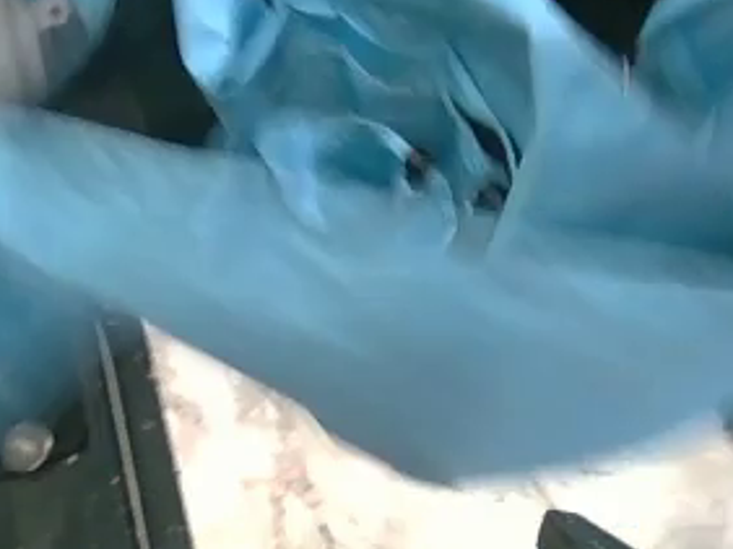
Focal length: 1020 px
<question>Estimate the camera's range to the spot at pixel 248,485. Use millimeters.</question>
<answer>503 mm.</answer>
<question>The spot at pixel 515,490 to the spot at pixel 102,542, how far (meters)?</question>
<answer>0.212 m.</answer>
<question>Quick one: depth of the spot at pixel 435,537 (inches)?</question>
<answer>18.3 in.</answer>
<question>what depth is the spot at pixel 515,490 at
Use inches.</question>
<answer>18.3 in.</answer>
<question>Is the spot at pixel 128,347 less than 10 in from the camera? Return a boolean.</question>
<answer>False</answer>
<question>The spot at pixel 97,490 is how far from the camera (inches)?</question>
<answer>20.6 in.</answer>
